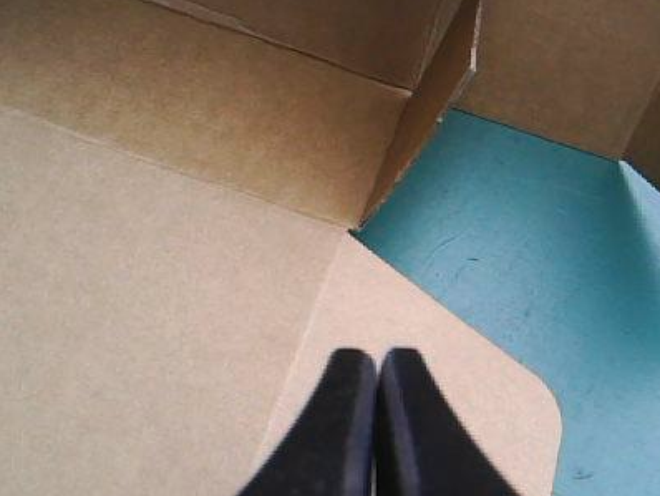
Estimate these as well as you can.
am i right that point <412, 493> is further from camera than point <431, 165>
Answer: no
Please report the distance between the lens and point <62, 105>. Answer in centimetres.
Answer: 34.7 cm
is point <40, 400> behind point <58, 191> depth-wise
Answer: no
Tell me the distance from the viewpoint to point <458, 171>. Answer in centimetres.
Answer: 36.1 cm
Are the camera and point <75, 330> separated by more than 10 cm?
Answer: yes
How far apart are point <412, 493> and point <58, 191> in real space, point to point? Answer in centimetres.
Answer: 27.1 cm
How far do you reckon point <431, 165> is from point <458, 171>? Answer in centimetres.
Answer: 1.2 cm
